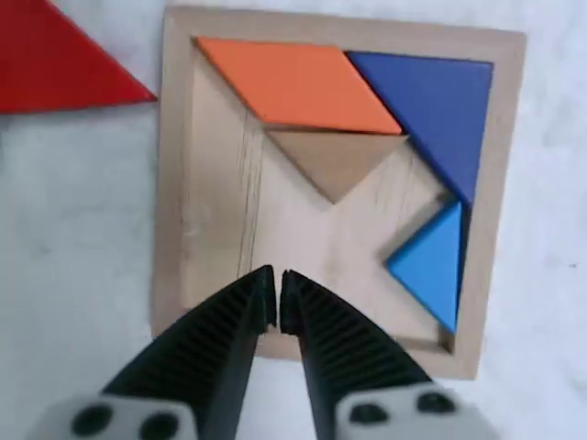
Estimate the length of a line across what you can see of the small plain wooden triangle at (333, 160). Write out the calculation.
True size ≈ 2.6 cm
Edge pixels: (331, 202), (335, 132)
Apparent size = √((335 − 331)² + (202 − 132)²) = 70 px
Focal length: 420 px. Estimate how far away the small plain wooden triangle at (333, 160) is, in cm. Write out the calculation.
Distance = focal length × true size / apparent size = 420 × 2.6 / 70 = 15.6 cm
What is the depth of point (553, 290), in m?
0.160
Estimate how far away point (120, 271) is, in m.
0.177
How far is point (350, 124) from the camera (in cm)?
15.0
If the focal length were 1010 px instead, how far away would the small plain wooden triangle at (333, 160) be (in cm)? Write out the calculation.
Distance = focal length × true size / apparent size = 1010 × 2.6 / 70 = 37.5 cm
